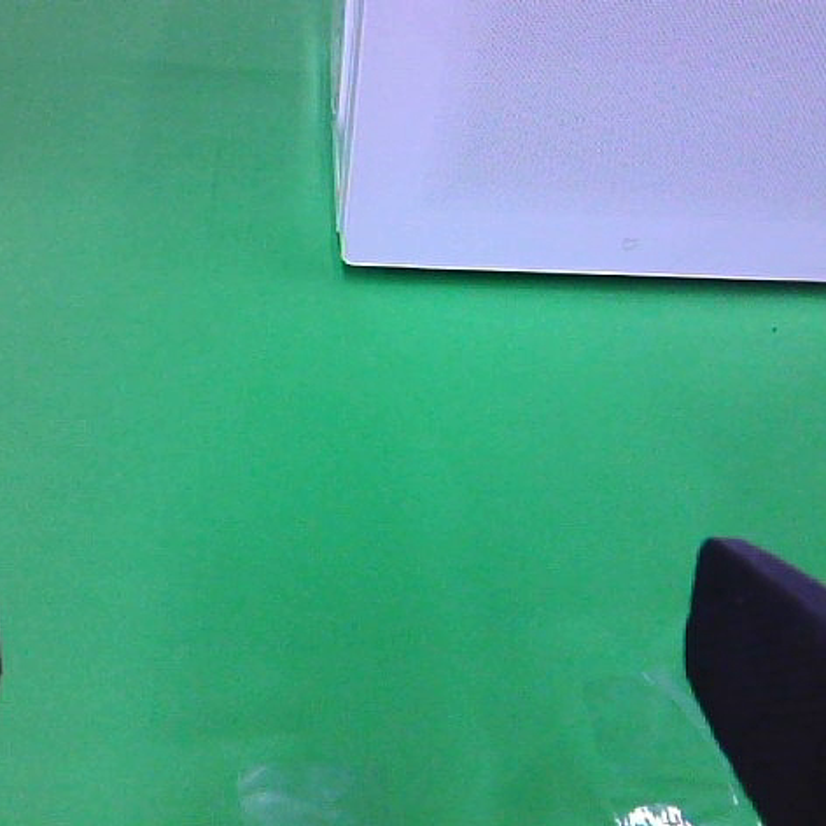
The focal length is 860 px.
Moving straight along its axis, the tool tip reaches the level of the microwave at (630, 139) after 37.8 cm.
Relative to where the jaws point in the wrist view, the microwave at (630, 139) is 2.9 cm up.
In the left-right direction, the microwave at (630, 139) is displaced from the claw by 15.8 cm right.
